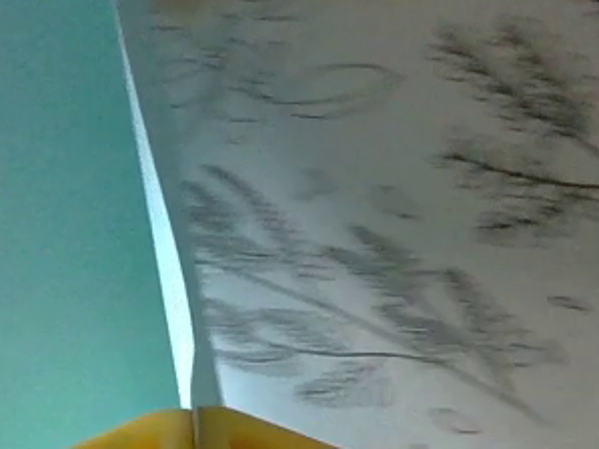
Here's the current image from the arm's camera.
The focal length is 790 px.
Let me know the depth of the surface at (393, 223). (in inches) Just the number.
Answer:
5.2
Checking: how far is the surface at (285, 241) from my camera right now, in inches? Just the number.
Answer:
5.5
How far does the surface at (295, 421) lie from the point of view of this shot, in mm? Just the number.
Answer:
147
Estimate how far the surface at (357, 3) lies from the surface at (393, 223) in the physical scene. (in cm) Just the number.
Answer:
3.6
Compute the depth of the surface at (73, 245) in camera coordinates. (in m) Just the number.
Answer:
0.158
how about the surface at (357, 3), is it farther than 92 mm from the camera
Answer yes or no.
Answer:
yes
